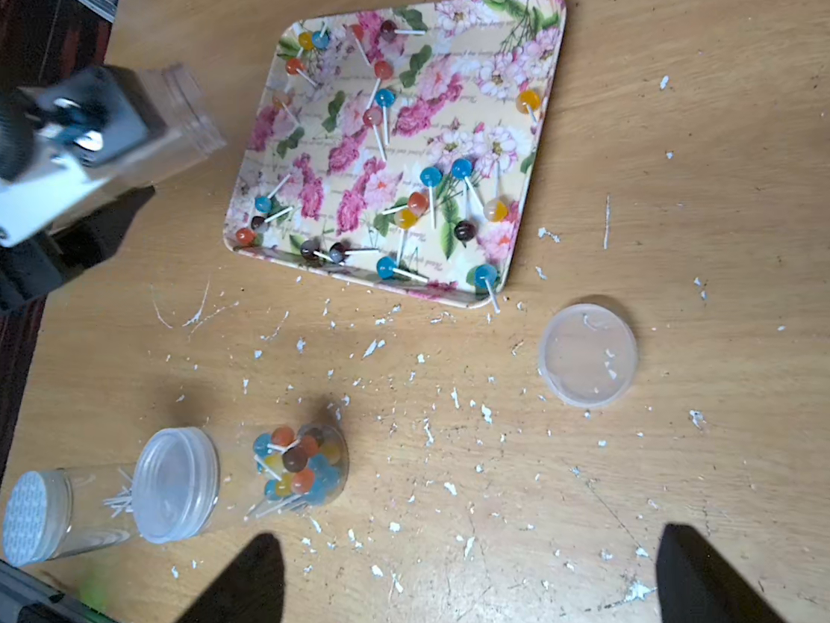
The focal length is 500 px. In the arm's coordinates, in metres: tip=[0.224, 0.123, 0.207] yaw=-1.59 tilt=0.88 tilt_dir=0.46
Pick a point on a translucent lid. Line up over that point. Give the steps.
Translucent lid: at (36, 513)
Where the gripper would land: (649, 478)
Error right in the image ~ -0.361 m
Error up in the image ~ -0.029 m
Image right, in the arm's axes = (cos(yaw), sin(yaw)) = (cos(-1.59), sin(-1.59)) = (-0.019, -1.000)
Image up, in the arm's axes = (-sin(yaw), cos(yaw)) = (1.000, -0.019)
Move = error right * image right + error up * image up = -0.361 * (-0.019, -1.000) + (-0.029) * (1.000, -0.019) = (-0.022, 0.362) m
Target = tip + move = (0.224, 0.123) + (-0.022, 0.362) = (0.202, 0.485) m
Length of the move = sqrt((-0.022)**2 + 0.362**2) = 0.363 m
Already lined up (within 0.02 m)? 0.363 >= 0.02, so no
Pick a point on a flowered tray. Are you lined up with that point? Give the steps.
Flowered tray: at (469, 53)
Where the gripper would land: (649, 478)
Error right in the image ~ -0.102 m
Error up in the image ~ 0.278 m
Image right, in the arm's axes = (cos(yaw), sin(yaw)) = (cos(-1.59), sin(-1.59)) = (-0.019, -1.000)
Image up, in the arm's axes = (-sin(yaw), cos(yaw)) = (1.000, -0.019)
Move = error right * image right + error up * image up = -0.102 * (-0.019, -1.000) + 0.278 * (1.000, -0.019) = (0.280, 0.097) m
Target = tip + move = (0.224, 0.123) + (0.280, 0.097) = (0.504, 0.220) m
Length of the move = sqrt(0.280**2 + 0.097**2) = 0.296 m
Lined up (within 0.02 m)? 0.296 >= 0.02, so no
